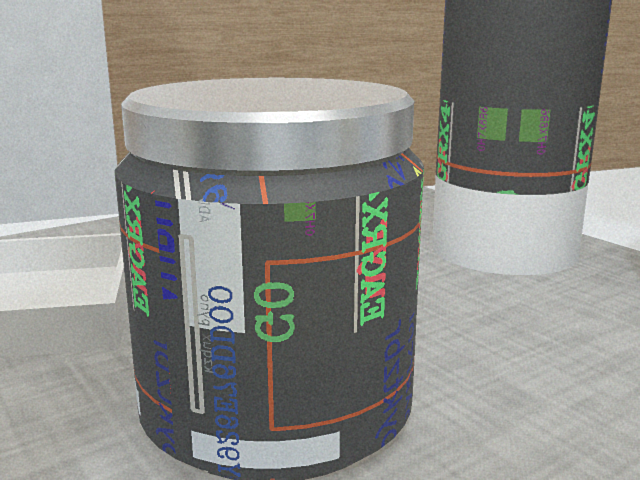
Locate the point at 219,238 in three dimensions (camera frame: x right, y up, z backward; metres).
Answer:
(-0.024, 0.000, -0.163)

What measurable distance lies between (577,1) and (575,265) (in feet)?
0.416

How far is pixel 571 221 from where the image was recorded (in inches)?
13.20

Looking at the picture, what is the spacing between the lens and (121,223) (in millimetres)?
187

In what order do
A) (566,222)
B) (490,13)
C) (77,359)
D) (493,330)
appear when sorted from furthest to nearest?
(566,222), (490,13), (493,330), (77,359)

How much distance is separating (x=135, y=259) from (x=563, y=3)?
0.218 metres

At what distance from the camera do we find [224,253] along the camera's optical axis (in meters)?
0.164

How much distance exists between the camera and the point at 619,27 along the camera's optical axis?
2.869m

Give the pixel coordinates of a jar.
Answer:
(271, 270)

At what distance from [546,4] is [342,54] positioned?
7.980 ft

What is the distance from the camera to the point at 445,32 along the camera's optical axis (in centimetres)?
33.4

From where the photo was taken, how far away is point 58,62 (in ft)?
3.976

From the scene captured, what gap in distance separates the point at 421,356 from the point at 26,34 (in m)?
1.138

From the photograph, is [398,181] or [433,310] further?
[433,310]

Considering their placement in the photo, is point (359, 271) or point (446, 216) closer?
point (359, 271)

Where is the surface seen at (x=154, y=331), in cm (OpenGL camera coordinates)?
(-4.3, -2.4, -18.2)

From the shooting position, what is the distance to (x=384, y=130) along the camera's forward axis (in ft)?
0.560

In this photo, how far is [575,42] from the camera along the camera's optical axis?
0.303 m
